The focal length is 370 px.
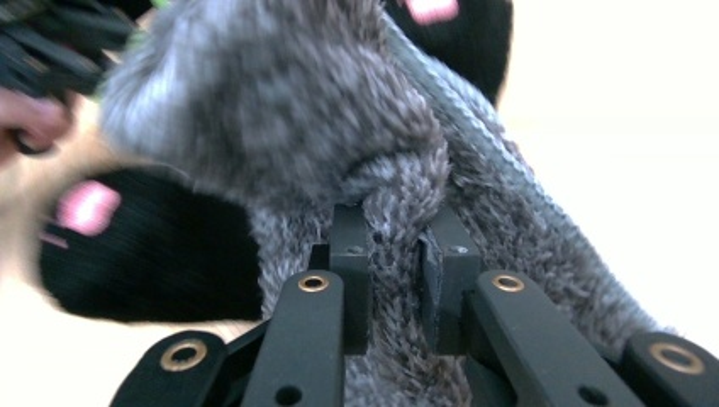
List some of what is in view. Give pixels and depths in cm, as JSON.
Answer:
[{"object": "sock", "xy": [339, 128], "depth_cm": 8.8}]

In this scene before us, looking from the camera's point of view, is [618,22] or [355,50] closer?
[355,50]

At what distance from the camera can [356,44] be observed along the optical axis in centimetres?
8.3

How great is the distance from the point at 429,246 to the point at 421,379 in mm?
36

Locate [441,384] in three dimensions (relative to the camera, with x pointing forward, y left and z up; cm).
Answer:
(9.4, -2.1, -4.6)

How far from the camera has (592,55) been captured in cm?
22.8

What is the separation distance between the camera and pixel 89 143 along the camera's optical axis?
1.175 feet

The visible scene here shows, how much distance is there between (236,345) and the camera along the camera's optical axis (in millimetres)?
63

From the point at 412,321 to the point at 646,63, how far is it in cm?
22.6

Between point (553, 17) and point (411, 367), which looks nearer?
point (411, 367)

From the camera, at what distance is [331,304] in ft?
0.211

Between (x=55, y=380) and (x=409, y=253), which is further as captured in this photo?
(x=55, y=380)

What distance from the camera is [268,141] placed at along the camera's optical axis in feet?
0.296

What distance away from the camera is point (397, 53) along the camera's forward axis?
108mm

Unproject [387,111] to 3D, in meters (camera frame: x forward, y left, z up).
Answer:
(0.087, -0.007, 0.022)

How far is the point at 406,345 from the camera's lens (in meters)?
0.089

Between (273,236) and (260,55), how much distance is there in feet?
0.170

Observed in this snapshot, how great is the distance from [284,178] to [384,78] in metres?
0.036
